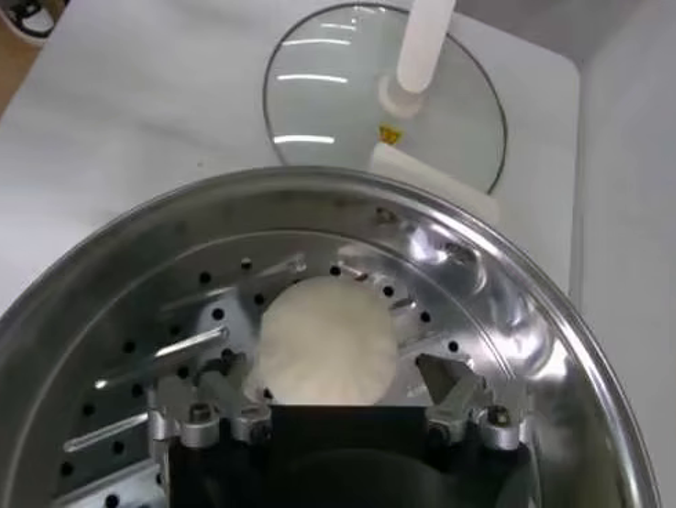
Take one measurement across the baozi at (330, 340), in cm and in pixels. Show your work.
Physical size: about 7.1 cm
Opposite edges: (258, 340), (398, 340)
Apparent size = 398 - 258 = 140 px
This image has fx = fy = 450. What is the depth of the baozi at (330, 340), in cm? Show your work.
Depth = focal length * physical size / apparent size = 450 * 7.1 / 140 = 22.8 cm
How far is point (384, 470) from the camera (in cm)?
11.2
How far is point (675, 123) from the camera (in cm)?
41.1
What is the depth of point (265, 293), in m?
0.263
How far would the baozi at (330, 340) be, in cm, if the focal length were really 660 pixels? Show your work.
Depth = focal length * physical size / apparent size = 660 * 7.1 / 140 = 33.5 cm
